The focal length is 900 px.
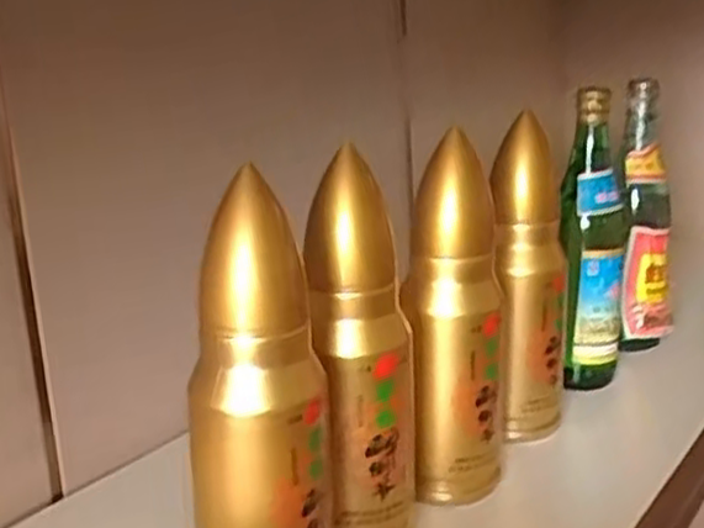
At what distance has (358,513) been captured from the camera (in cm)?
53.3

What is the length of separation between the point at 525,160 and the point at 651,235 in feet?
0.77

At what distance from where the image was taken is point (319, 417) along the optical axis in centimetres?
45.8

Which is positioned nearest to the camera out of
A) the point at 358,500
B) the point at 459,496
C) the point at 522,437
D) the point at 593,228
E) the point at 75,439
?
the point at 358,500

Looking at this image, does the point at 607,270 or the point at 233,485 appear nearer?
the point at 233,485

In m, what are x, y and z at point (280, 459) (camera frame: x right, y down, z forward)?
(-0.035, 0.097, 0.444)

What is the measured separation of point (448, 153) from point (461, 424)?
177 mm

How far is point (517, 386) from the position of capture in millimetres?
674

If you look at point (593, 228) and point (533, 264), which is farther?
point (593, 228)

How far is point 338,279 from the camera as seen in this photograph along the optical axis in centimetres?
54.2

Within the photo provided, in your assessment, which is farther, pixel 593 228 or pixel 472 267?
pixel 593 228

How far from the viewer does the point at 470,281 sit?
1.867ft

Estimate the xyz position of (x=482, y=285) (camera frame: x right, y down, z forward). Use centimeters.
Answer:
(8.4, 1.4, 57.4)

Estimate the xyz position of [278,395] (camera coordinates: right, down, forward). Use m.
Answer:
(-0.036, 0.064, 0.440)

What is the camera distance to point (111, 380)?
100.9 centimetres

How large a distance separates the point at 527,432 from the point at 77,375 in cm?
51.4

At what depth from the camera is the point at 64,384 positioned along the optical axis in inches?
38.47

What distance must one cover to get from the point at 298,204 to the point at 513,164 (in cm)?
60.8

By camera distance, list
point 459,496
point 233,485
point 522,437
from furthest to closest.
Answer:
point 522,437 > point 459,496 > point 233,485

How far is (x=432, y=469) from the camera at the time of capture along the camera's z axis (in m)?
0.59

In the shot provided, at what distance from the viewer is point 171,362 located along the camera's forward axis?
1.07m

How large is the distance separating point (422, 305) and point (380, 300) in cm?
6.5

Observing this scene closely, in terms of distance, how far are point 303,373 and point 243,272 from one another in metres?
0.07
